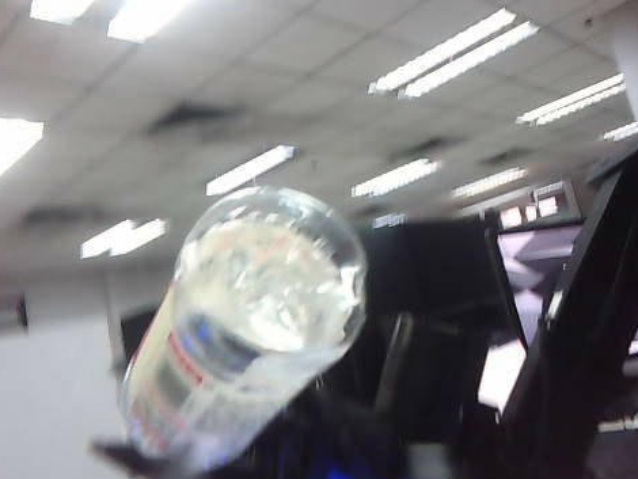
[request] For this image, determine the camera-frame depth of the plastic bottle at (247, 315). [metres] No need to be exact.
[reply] 0.19 metres
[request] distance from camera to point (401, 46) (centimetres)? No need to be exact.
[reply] 351 centimetres
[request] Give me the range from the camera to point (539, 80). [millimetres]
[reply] 4449 millimetres
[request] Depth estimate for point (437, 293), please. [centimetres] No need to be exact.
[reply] 149 centimetres
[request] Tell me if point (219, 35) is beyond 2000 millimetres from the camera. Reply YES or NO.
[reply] YES
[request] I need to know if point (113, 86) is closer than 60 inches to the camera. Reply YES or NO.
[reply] NO
